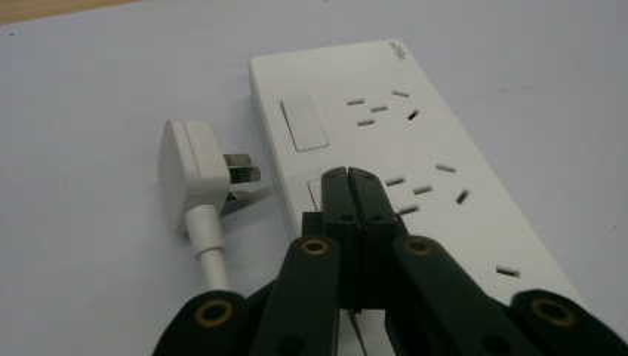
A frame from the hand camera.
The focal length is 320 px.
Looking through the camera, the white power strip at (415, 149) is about 13.5 centimeters away.
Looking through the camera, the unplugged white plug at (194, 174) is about 10.9 centimeters away.
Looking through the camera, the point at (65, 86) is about 17.5 centimeters away.
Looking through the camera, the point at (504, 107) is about 18.9 centimeters away.
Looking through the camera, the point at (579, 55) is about 22.2 centimeters away.
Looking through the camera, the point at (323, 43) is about 21.0 centimeters away.
